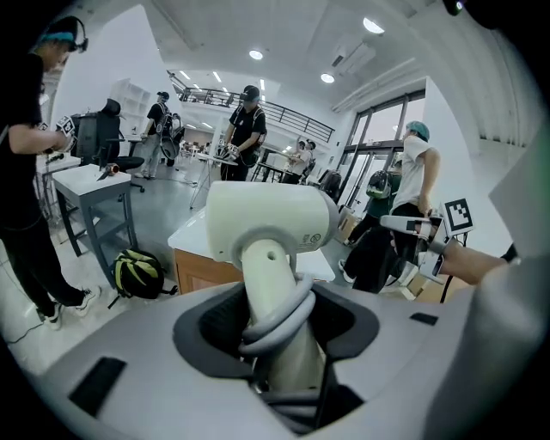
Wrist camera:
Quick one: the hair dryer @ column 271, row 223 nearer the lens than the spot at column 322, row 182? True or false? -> True.
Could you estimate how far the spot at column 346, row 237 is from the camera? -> 2.30 meters.
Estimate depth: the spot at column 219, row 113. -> 4.45 meters.
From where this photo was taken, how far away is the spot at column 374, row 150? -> 3.07 meters.
